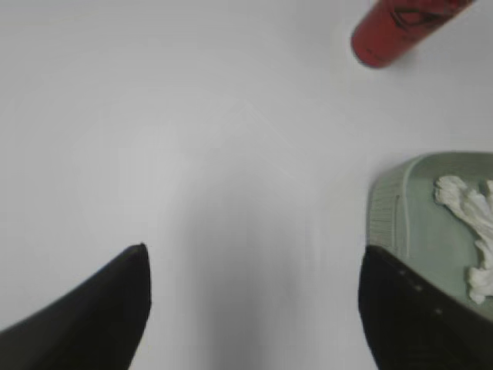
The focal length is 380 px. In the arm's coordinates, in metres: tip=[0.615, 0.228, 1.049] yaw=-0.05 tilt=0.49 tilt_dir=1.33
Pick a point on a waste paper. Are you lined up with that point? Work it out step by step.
Waste paper: pixel (470, 220)
Spot straight below the gripper: (221, 232)
Error right in the picture ≈ 0.280 m
Error up in the picture ≈ 0.017 m
Picture right, in the arm's axes = (cos(yaw), sin(yaw)) = (cos(-0.05), sin(-0.05)) = (0.999, -0.050)
Picture up, in the arm's axes = (-sin(yaw), cos(yaw)) = (0.050, 0.999)
Move = error right · picture right + error up · picture up = 0.280 · (0.999, -0.050) + 0.017 · (0.050, 0.999) = (0.281, 0.003) m
Target = tip + move = (0.615, 0.228) + (0.281, 0.003) = (0.896, 0.231) m
Distance to move = √(0.281² + 0.003²) = 0.281 m
Lined up (within 0.02 m)? 0.281 ≥ 0.02, so no
